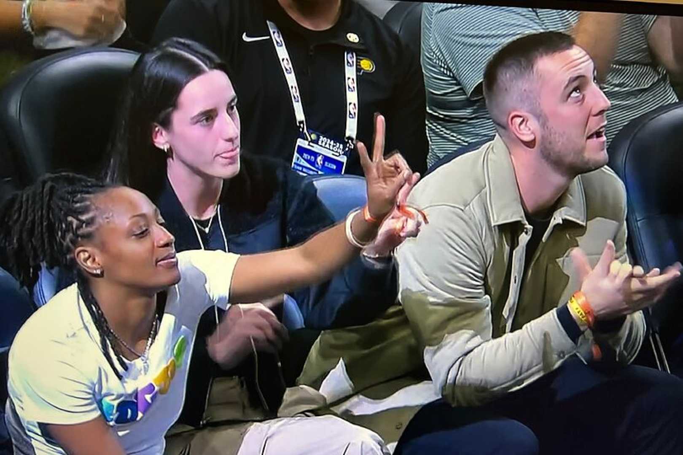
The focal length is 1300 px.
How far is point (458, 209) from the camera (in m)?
2.380
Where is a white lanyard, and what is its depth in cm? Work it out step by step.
Pixel: (297, 94)
Edges: (267, 22), (357, 123)
Size in pixels = √((357 - 267)² + (123 - 22)²) = 135 px
Actual size ≈ 24.5 cm
Distance from the camera = focal length · actual size / size in pixels = 1300 · 24.5 / 135 = 235.9 cm
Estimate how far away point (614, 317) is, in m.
2.436
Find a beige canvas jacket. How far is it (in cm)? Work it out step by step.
Pixel: (471, 298)
Edges: (283, 413), (616, 178)
Size in pixels = √((616 - 283)² + (413 - 178)²) = 408 px
Actual size ≈ 74.7 cm
Distance from the camera = focal length · actual size / size in pixels = 1300 · 74.7 / 408 = 238.0 cm
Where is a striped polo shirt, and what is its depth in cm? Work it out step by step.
Pixel: (497, 28)
Edges: (423, 69), (661, 67)
Size in pixels = √((661 - 423)² + (69 - 67)²) = 238 px
Actual size ≈ 44.5 cm
Distance from the camera = focal length · actual size / size in pixels = 1300 · 44.5 / 238 = 243.1 cm
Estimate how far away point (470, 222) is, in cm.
238.0
